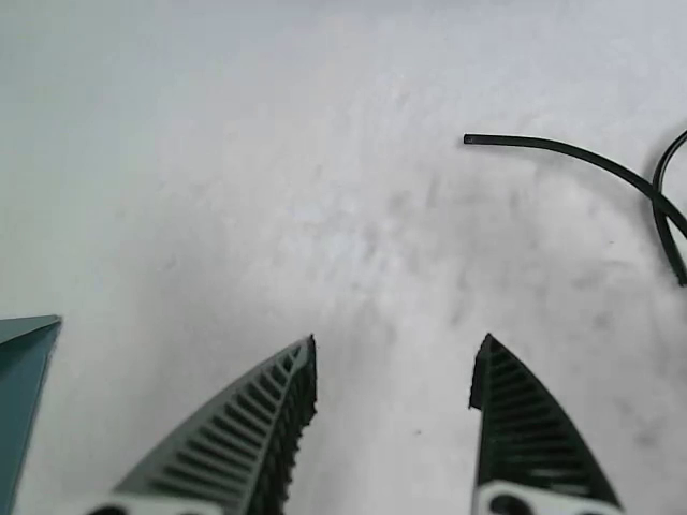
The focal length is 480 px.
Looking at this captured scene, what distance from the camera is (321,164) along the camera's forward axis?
0.235m

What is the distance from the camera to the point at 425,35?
25.9 centimetres

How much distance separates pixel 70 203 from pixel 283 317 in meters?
0.139

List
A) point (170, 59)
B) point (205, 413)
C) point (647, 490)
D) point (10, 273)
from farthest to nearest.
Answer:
1. point (170, 59)
2. point (10, 273)
3. point (647, 490)
4. point (205, 413)

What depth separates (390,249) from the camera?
209 millimetres

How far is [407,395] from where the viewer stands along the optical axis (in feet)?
0.596

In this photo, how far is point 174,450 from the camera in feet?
0.282

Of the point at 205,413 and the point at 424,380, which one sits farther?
the point at 424,380

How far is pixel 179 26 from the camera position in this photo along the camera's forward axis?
30.2cm

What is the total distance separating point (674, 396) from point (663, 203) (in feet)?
0.243

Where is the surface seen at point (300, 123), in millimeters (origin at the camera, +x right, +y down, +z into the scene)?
(-22, -69, 249)

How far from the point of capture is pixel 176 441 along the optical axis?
3.48 inches

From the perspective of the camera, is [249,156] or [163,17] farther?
[163,17]

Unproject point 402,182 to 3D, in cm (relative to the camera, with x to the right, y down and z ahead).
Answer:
(2.7, -3.5, 22.2)

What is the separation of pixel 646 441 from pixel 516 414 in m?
0.098

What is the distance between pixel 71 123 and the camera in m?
0.282

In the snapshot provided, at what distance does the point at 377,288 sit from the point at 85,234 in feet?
0.498

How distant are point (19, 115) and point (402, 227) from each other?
248 millimetres

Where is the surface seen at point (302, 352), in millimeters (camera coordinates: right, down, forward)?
(-10, 23, 120)

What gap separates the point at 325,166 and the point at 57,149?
15.9 centimetres

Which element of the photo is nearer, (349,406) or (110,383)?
(349,406)

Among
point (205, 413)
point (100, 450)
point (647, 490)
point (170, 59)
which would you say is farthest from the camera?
point (170, 59)

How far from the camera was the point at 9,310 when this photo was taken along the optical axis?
0.234 meters
